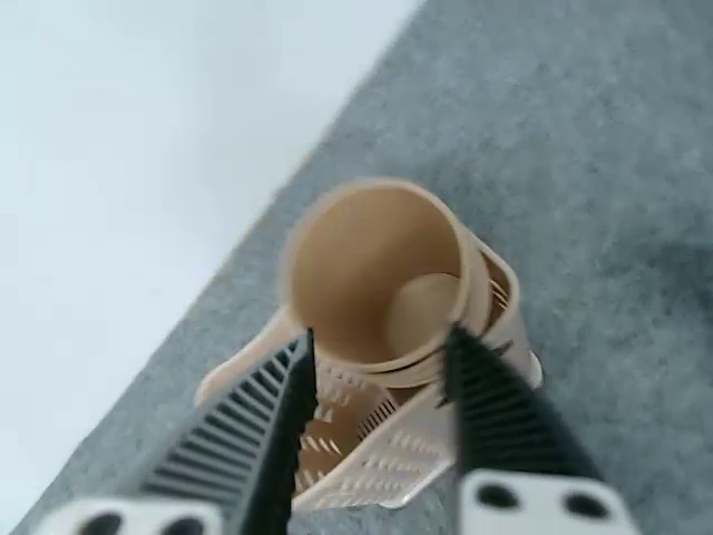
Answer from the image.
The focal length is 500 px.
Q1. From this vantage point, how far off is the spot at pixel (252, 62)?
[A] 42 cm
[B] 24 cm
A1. [A]

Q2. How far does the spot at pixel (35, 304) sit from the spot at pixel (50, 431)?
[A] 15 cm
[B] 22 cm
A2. [A]

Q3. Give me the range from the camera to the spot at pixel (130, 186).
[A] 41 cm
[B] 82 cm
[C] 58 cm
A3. [A]

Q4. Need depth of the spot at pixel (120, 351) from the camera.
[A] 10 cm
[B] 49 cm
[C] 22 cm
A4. [B]

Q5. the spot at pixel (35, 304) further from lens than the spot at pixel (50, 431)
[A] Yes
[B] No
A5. [B]

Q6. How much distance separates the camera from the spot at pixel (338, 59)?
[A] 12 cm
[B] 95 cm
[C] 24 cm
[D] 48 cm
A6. [D]

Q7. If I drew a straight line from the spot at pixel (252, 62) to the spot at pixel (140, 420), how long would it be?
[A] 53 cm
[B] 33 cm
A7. [B]

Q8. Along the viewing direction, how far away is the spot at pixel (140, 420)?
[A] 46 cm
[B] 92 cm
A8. [A]

